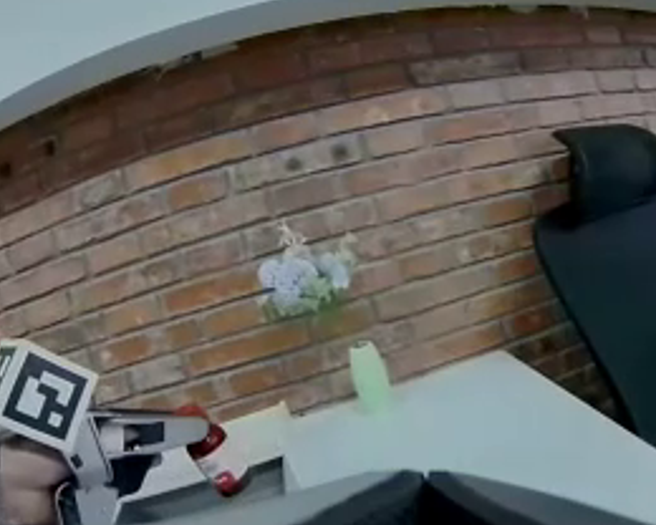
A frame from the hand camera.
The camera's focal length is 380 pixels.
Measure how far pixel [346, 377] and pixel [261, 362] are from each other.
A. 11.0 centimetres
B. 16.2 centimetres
B
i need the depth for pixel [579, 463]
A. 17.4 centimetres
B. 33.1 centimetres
B
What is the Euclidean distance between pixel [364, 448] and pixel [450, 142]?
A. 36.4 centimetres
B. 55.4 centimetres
B
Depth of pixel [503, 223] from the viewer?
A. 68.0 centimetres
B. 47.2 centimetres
A
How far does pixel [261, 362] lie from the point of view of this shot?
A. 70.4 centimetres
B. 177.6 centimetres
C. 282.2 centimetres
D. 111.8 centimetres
A
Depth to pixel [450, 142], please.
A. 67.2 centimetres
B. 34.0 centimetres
A
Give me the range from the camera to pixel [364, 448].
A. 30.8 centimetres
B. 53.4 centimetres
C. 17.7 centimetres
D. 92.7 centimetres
B
